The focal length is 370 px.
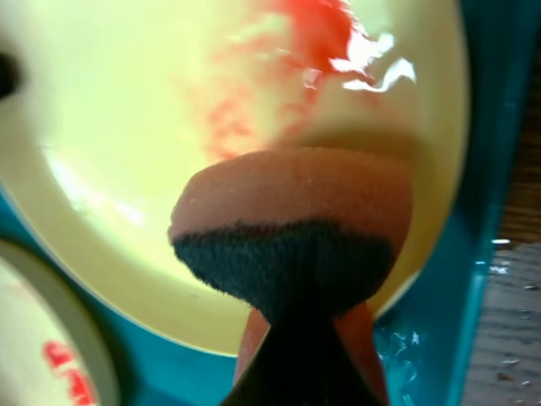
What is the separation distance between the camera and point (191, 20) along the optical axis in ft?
0.412

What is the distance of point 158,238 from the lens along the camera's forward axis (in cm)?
18.2

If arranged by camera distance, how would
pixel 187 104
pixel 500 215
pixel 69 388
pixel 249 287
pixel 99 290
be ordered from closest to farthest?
pixel 249 287 < pixel 500 215 < pixel 187 104 < pixel 99 290 < pixel 69 388

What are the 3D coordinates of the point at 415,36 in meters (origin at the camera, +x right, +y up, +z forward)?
(0.038, 0.044, 0.092)

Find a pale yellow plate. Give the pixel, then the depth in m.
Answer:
(145,124), 0.155 m

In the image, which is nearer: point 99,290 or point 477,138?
point 477,138

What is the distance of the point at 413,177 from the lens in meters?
0.105

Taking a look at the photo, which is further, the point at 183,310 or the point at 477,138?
the point at 183,310

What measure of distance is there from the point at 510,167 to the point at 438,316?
60mm

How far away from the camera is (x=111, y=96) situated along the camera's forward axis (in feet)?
0.514

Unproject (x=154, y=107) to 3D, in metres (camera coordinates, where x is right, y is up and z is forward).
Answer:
(-0.045, 0.038, 0.149)

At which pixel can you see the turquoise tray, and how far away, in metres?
[468,305], 0.121 metres

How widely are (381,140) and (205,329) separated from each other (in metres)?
0.124

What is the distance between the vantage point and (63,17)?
0.488 ft

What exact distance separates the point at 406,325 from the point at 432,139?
75 mm

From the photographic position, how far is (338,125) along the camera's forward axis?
0.111m

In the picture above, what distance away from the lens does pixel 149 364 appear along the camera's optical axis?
0.767 feet

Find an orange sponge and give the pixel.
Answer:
(293,214)

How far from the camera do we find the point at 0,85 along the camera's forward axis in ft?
0.509

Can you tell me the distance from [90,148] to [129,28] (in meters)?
0.063
